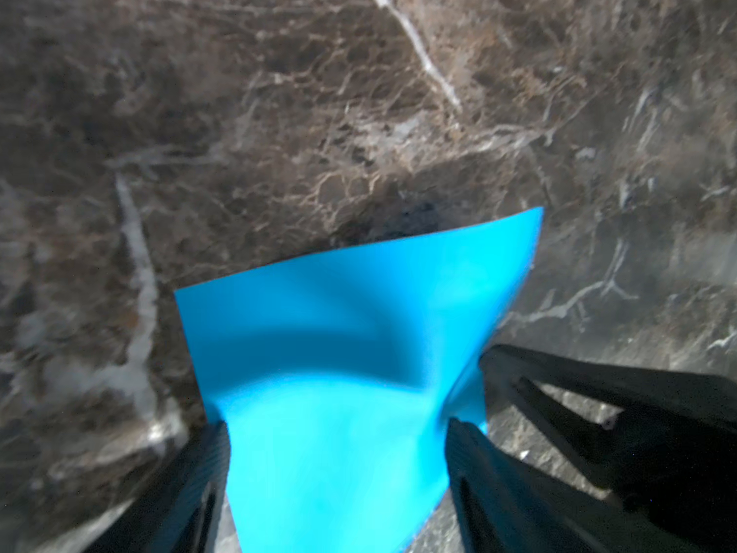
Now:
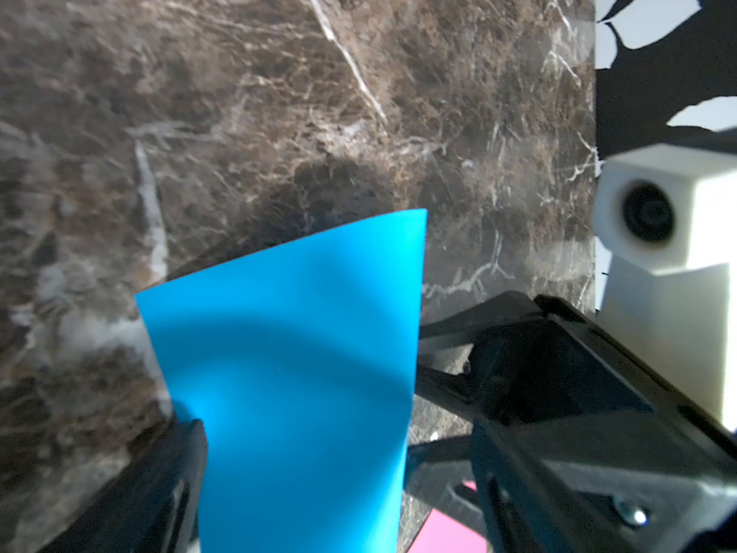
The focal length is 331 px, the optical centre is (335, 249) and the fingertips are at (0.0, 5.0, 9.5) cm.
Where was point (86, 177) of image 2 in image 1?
[61, 220]
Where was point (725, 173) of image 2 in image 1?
out of view
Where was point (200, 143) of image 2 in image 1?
[195, 168]
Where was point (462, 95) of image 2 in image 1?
[591, 56]
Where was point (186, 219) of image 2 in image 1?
[179, 257]
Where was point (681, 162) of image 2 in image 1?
out of view
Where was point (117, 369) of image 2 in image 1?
[105, 411]
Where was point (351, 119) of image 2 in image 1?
[406, 112]
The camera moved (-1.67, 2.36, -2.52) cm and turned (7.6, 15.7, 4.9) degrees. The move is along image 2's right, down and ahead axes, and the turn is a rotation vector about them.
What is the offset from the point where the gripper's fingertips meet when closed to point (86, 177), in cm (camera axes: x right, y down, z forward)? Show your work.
Match in image 1: (61, 220)
Lens distortion: small
Corrected for the turn = (61, 220) rotated by (-7.6, -15.7, -4.9) degrees = (-144, 299)
Shift in x = -144 - 86 = -230 px
Pixels from centre = -144 - 335 = -479 px
Depth = (focal length * move right - pixels from centre * move ahead) / shift = (331 * (-1.67) - (-479) * (-2.52)) / (-230) = (-552.77 - 1207.08) / (-230) = -1759.85 / (-230) = 7.7 cm
Right of the camera = (x - centre x) * depth / focal length = (86 - 335) * 7.7 / 331 = -5.8 cm
Down from the camera = (y - centre y) * depth / focal length = (177 - 249) * 7.7 / 331 = -1.7 cm
From the fingertips = (right, down, depth) - fingertips = (-5.8, -1.7, 7.7) - (0.0, 5.0, 9.5) = (-5.8, -6.7, -1.8) cm
Between the fingers? no
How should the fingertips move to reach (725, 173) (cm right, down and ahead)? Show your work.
Match in image 1: out of view, so can't triangulate
Depth: about 8.4 cm
Right of the camera = (x - centre x) * depth / focal length = (725 - 335) * 8.4 / 331 = 9.9 cm
Down from the camera = (y - centre y) * depth / focal length = (173 - 249) * 8.4 / 331 = -1.9 cm
From the fingertips = (right, down, depth) - fingertips = (9.9, -1.9, 8.4) - (0.0, 5.0, 9.5) = (9.9, -6.9, -1.1) cm
Between the fingers? no
